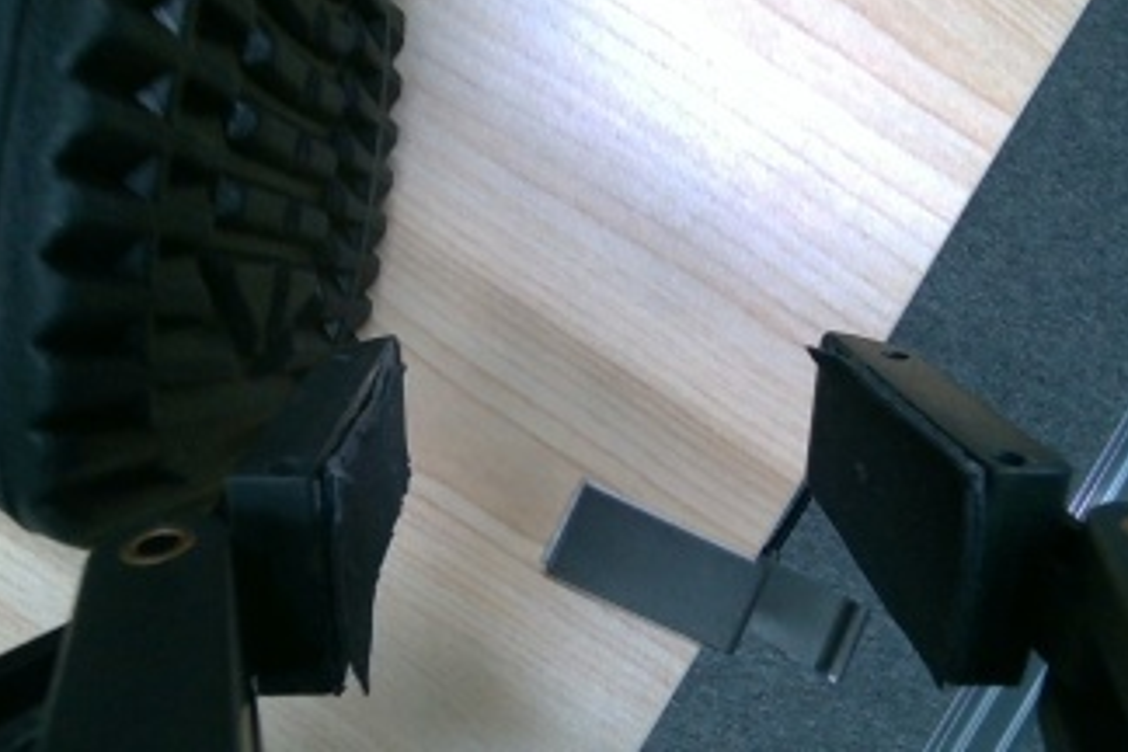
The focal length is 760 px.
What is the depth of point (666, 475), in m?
0.165
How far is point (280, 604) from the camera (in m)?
0.069
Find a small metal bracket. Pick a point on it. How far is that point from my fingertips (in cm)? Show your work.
Where the fingertips would meet: at (608, 378), depth ≈ 11.2 cm
Small metal bracket: at (708, 590), depth ≈ 16.1 cm
Forward = object depth - fingertip depth = 16.1 - 11.2 = 4.9 cm
Right of the fingertips ≈ 2.5 cm
Down from the fingertips ≈ 4.8 cm
Distance = √(forward² + right² + down²) = √(4.9² + 2.5² + 4.8²) = 7.3 cm
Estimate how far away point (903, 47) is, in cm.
17.4
